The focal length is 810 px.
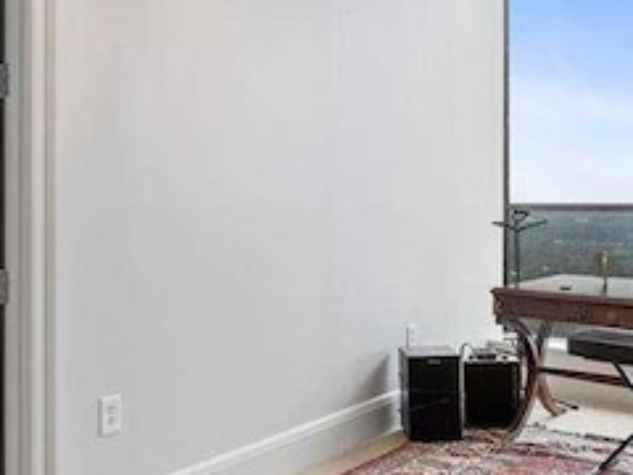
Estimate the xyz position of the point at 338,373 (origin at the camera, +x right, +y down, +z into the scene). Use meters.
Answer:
(0.09, 0.57, 3.48)

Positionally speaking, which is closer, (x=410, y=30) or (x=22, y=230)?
(x=22, y=230)

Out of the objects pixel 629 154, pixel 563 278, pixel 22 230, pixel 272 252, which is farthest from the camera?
pixel 629 154

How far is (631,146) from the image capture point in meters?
4.51

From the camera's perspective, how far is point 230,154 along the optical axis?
2.90 meters

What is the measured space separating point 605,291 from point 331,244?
3.72ft

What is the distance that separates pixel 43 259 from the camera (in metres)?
2.25

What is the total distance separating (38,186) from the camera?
2.24m

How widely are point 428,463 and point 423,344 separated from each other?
695 millimetres

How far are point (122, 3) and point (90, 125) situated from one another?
0.41m

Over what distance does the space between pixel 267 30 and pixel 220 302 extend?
105 centimetres

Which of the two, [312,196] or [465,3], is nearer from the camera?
[312,196]

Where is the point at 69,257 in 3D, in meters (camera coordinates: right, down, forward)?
(-0.73, 0.05, 2.34)

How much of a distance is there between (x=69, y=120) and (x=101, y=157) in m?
0.16

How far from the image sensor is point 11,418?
2.28m

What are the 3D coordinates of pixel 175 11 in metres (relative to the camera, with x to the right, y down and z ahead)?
(-0.48, -0.76, 2.65)

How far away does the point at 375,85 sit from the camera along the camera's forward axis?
3.66 meters

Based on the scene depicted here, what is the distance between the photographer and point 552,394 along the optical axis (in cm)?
444

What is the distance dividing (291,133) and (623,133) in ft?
7.43

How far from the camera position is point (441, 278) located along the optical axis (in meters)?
4.19

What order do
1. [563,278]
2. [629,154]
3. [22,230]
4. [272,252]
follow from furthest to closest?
[629,154], [563,278], [272,252], [22,230]

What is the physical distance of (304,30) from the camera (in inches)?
127
